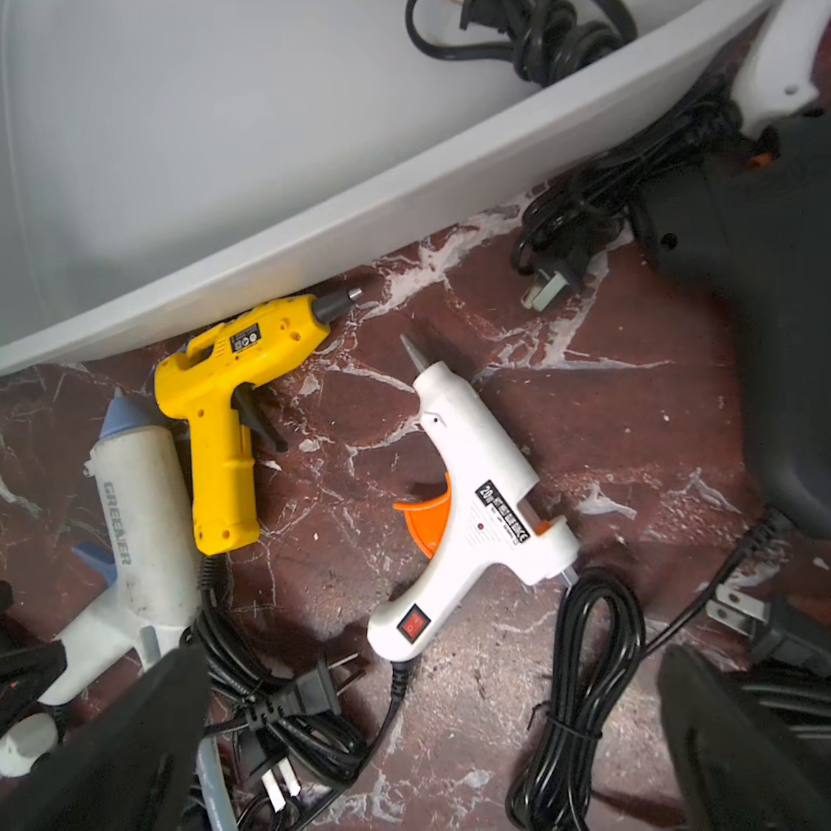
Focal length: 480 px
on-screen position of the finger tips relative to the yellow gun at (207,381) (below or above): below
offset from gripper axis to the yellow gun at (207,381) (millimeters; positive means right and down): (-123, 20)
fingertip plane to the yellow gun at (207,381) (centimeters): 17.5
